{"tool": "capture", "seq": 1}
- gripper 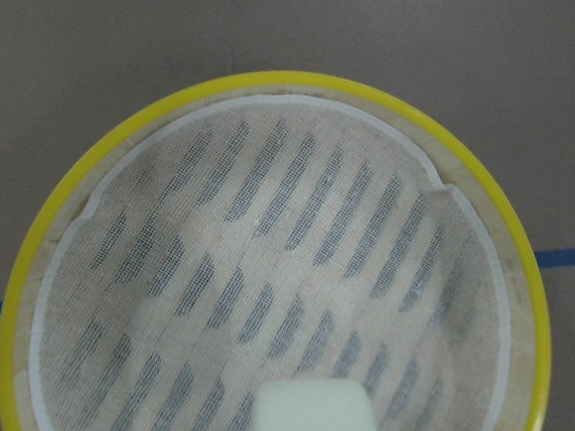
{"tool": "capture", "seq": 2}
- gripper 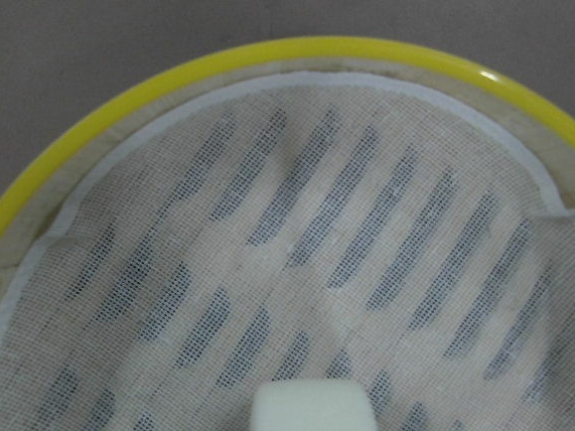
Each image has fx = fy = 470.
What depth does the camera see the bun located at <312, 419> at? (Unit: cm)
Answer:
12.6 centimetres
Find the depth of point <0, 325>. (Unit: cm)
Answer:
15.0 centimetres
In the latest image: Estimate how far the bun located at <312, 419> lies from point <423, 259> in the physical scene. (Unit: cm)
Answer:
7.7 centimetres
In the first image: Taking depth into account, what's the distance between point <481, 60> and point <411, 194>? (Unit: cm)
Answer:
9.5 centimetres
